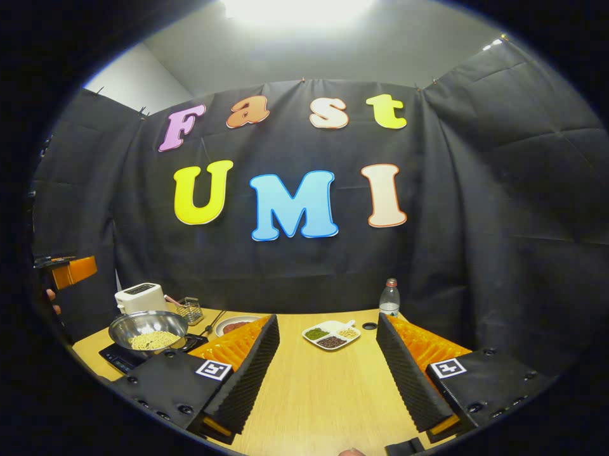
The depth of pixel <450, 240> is 697 millimeters.
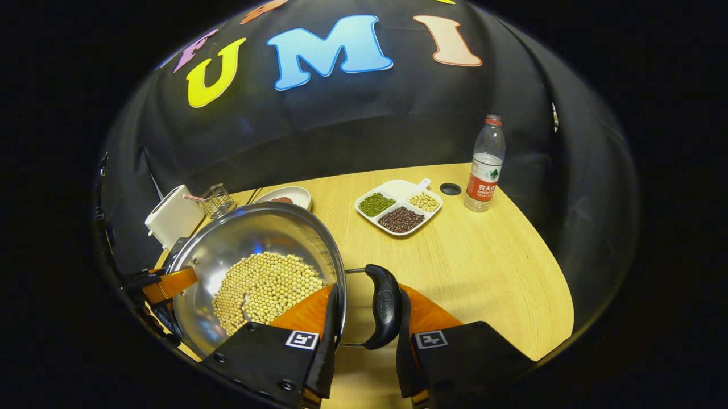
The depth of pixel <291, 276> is 203 millimeters.
